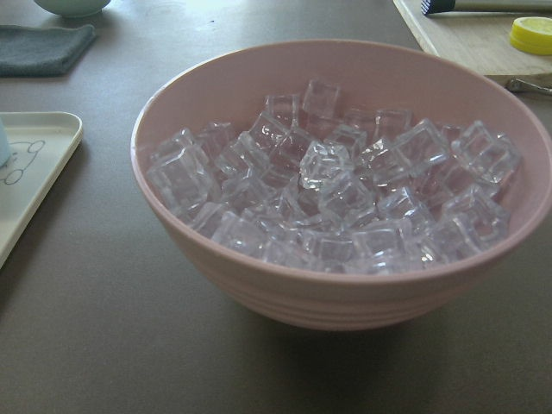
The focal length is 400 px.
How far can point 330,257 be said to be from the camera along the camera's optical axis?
0.180 meters

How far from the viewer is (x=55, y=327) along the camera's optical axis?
0.744 feet

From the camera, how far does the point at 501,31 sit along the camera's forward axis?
48.4cm

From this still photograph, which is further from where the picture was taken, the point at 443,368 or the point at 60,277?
the point at 60,277

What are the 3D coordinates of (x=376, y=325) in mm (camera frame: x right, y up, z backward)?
(42, -49, -170)

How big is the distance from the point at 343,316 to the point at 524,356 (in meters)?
0.126

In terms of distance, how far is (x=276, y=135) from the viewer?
0.260 m

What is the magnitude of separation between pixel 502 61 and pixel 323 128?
272mm

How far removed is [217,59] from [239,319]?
0.515 feet

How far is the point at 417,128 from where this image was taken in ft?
0.757

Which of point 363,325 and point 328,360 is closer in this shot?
point 363,325

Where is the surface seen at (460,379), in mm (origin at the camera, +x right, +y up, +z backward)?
(93, -86, -203)

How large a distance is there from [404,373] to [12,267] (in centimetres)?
24.5

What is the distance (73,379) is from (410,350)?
17.6 cm

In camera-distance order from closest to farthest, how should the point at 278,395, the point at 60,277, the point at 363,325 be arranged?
the point at 363,325 → the point at 278,395 → the point at 60,277

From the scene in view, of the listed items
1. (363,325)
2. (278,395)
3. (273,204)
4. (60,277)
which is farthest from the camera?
(60,277)

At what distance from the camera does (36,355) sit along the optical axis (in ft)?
0.703

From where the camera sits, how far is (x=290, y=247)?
170 millimetres

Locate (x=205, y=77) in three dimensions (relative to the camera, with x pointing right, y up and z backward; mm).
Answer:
(-43, 80, -244)

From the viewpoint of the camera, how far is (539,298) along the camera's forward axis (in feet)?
0.775

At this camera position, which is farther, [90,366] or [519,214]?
[90,366]

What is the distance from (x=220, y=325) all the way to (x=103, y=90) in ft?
1.043

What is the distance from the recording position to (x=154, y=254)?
0.264m
